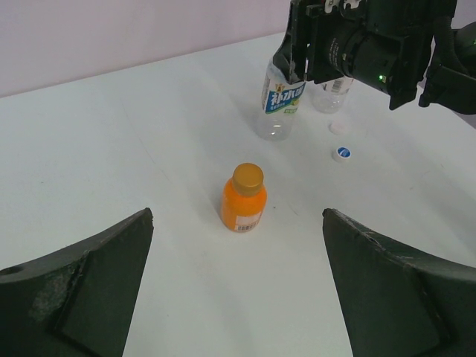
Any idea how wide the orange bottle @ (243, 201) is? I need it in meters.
Close to 0.060 meters.
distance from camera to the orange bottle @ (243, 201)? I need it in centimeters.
The camera is 38.8 centimeters from the orange bottle @ (243, 201).
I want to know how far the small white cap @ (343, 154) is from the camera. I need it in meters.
Roughly 0.552 meters.
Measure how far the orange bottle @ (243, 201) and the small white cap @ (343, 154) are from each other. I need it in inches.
About 10.4 inches, straight-line.
